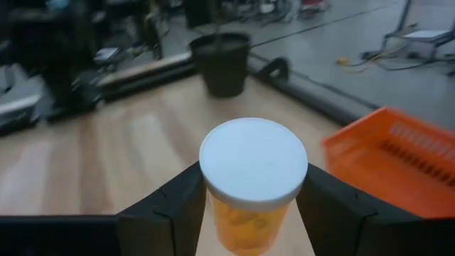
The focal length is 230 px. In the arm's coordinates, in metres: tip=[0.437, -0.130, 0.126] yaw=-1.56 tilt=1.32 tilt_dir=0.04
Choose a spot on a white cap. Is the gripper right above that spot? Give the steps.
White cap: at (253, 158)
Going straight down, the gripper lands at: (250, 168)
Offset right in the image ≈ 0.001 m
Offset up in the image ≈ -0.010 m (as if seen from straight overhead; perspective puts the point's pixel above the landing spot)
Image right, in the arm's axes = (cos(yaw), sin(yaw)) = (cos(-1.56), sin(-1.56)) = (0.011, -1.000)
Image up, in the arm's axes = (-sin(yaw), cos(yaw)) = (1.000, 0.011)
Move = offset right * image right + offset up * image up = 0.001 * (0.011, -1.000) + (-0.010) * (1.000, 0.011) = (-0.010, -0.001) m
Target = tip + move = (0.437, -0.130) + (-0.010, -0.001) = (0.427, -0.131) m
Length of the move = sqrt((-0.010)^2 + (-0.001)^2) = 0.010 m
Lined up (within 0.02 m)? 0.010 < 0.02, so yes
